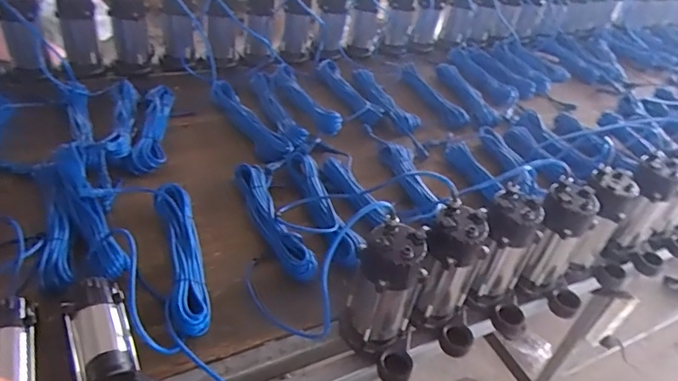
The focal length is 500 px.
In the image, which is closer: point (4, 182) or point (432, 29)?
point (4, 182)

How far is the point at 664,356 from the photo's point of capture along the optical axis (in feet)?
6.307

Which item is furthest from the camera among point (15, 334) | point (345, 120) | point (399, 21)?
point (399, 21)

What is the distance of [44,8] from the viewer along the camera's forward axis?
119.2 cm

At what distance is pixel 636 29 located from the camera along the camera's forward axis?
7.514ft

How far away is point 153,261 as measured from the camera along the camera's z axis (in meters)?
0.931

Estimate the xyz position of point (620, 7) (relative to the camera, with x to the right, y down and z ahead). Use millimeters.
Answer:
(1235, -803, 2184)

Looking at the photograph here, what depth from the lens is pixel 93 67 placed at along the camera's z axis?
1299mm

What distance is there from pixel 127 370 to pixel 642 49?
7.532 feet

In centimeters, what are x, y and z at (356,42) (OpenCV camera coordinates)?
(5.8, -50.7, 170.5)

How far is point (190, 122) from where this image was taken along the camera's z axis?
1344 mm

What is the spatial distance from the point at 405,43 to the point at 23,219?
1.328 m

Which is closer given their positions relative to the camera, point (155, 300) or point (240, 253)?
point (155, 300)

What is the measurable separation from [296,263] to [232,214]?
0.183m

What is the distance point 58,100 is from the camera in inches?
47.52

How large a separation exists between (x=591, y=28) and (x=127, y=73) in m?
1.835

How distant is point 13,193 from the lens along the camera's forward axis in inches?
39.59

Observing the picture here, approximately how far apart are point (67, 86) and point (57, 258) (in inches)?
21.32

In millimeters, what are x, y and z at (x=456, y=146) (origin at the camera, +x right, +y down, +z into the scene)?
(322, -121, 1364)

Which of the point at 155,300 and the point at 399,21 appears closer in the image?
the point at 155,300

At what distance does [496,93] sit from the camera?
1.636 metres

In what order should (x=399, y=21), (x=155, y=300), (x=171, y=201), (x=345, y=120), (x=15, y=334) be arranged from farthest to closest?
(x=399, y=21) > (x=345, y=120) > (x=171, y=201) > (x=155, y=300) > (x=15, y=334)

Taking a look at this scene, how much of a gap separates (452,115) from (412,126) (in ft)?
0.432
